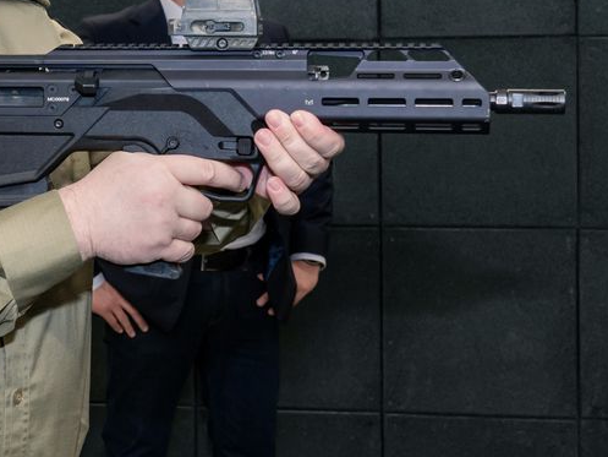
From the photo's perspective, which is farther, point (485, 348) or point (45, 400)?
point (485, 348)

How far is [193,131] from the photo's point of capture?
1.46 meters

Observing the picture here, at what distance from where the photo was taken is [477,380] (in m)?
3.52

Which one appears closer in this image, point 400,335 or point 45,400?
point 45,400

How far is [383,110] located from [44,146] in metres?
0.42

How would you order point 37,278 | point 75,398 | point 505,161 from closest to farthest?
point 37,278 < point 75,398 < point 505,161

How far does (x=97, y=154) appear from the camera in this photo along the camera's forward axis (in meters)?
1.84

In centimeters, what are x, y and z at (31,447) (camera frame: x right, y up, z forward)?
(-31, -25, 136)

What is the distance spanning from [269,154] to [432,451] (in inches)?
88.5

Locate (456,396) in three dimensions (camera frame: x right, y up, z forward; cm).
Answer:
(44, -48, 353)

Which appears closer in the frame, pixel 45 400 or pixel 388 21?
pixel 45 400

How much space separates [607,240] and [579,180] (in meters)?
0.19

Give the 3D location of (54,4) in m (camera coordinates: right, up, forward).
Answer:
(-0.75, 0.67, 3.60)

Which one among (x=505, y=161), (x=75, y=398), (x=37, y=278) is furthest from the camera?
(x=505, y=161)

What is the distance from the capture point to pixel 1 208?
4.74 feet

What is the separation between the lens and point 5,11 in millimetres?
1642

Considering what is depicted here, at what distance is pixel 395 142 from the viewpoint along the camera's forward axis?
3.50 meters

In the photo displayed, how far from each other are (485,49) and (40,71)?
219 centimetres

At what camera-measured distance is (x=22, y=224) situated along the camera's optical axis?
1.22 metres

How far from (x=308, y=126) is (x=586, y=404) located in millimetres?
2254

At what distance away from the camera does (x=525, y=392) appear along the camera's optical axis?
3.51 m

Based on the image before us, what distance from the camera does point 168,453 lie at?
11.9 ft

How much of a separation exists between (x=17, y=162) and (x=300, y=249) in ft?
5.35
